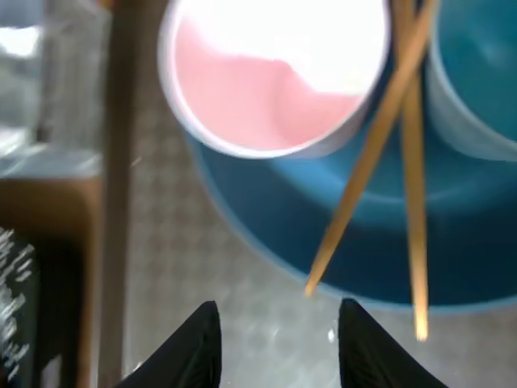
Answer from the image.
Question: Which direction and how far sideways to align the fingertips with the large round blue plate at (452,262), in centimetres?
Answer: 7.9 centimetres to the right

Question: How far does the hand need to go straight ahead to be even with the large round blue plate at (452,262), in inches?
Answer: 2.4 inches

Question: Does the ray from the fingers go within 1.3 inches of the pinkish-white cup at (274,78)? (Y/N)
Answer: N

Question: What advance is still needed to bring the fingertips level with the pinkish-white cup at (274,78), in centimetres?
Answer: 6.5 centimetres

